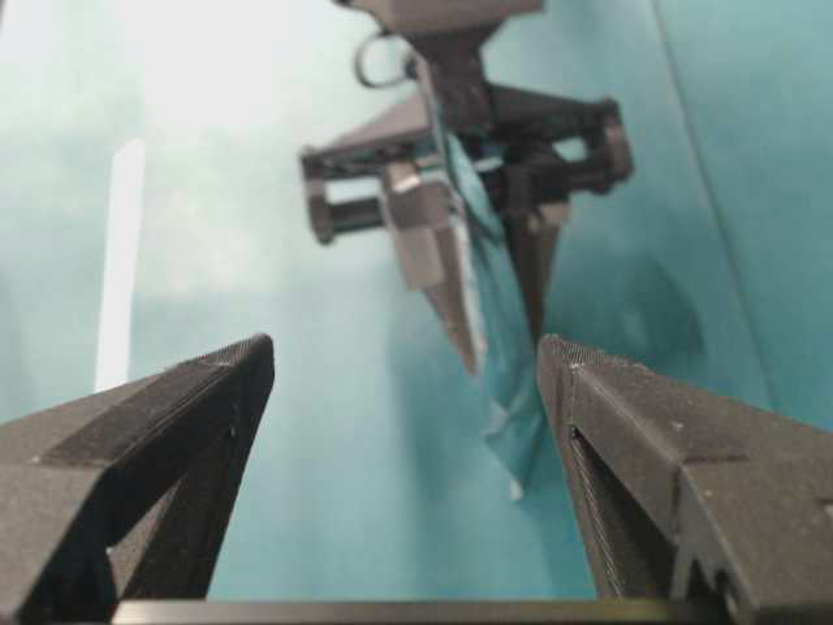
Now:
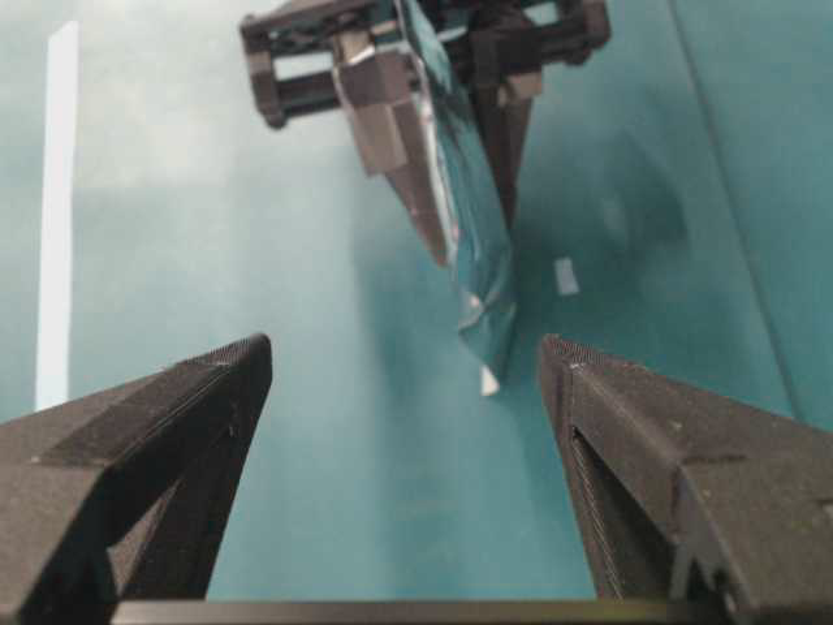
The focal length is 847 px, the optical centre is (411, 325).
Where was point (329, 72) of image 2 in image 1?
[377, 197]
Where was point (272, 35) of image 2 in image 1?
[326, 163]
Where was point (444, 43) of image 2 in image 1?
[481, 174]
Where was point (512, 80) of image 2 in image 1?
[542, 208]
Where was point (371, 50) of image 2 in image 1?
[415, 179]
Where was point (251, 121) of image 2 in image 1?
[303, 238]
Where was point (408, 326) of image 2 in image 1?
[440, 432]
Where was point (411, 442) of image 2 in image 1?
[441, 545]
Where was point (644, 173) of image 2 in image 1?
[666, 295]
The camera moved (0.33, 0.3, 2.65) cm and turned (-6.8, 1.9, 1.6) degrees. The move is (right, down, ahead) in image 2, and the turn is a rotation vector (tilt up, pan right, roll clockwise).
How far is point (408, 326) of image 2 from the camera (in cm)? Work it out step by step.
Match in image 1: (440, 432)
Lens distortion: small
With the camera's turn undone = (440, 432) rotated by (6.8, -1.9, -1.6) degrees = (413, 330)
Parallax in x = 413 − 408 = 5 px, too small to triangulate
Depth ≈ 41.3 cm
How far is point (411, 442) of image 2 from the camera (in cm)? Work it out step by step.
Match in image 1: (441, 545)
Lens distortion: small
With the camera's turn undone = (441, 545) rotated by (6.8, -1.9, -1.6) degrees = (417, 440)
Parallax in x = 417 − 411 = 6 px, too small to triangulate
Depth ≈ 39.3 cm
